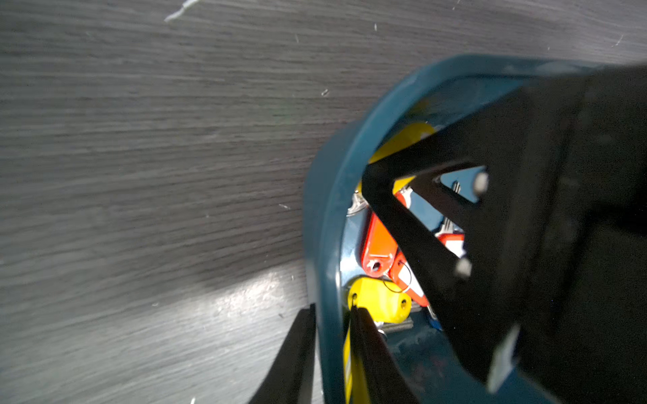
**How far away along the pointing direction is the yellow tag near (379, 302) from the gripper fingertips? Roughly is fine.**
about 1 inch

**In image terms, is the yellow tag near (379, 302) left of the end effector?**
nope

